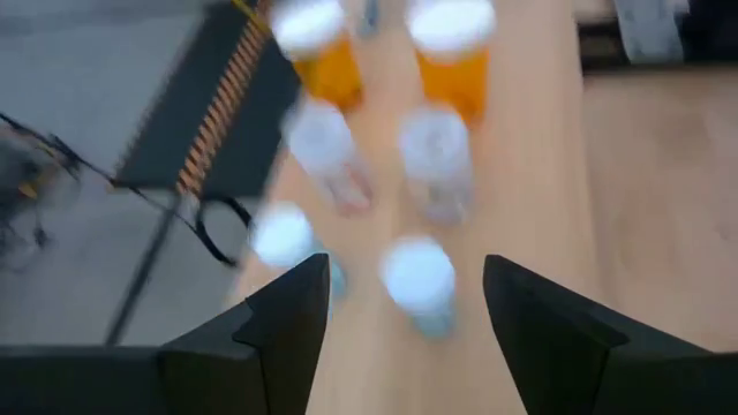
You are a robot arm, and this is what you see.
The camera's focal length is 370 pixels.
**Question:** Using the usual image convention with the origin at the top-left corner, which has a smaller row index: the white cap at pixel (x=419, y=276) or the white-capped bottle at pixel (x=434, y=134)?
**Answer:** the white-capped bottle

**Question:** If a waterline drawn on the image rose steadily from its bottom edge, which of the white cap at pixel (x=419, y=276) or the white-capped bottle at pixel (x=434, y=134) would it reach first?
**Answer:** the white cap

